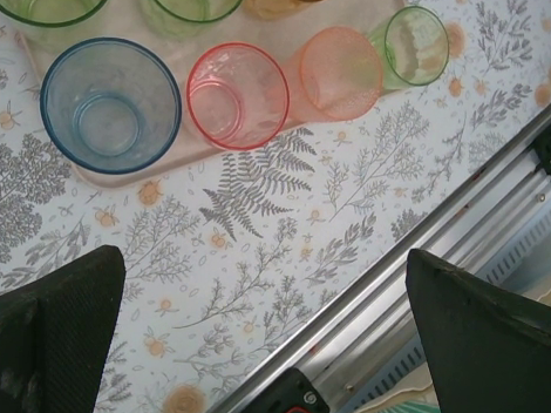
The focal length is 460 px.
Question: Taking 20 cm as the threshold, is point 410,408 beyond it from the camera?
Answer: yes

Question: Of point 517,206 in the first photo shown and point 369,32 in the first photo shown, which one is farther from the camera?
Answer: point 517,206 in the first photo shown

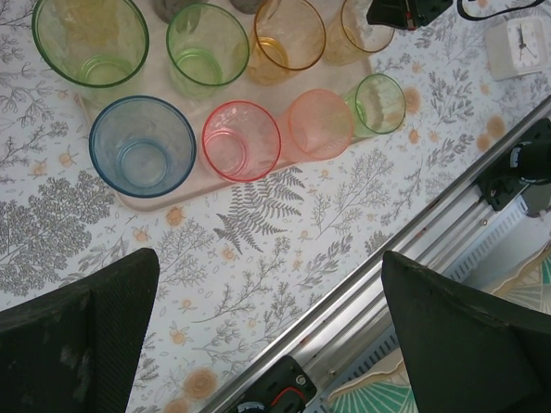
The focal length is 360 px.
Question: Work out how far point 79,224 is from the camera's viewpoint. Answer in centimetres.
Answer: 40.0 cm

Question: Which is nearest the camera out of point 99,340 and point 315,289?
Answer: point 99,340

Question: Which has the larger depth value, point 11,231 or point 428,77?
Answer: point 428,77

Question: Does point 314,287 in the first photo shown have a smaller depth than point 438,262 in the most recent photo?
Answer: yes

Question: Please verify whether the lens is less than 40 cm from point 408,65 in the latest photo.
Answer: no

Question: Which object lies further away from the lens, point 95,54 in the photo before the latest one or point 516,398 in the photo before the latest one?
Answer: point 95,54 in the photo before the latest one

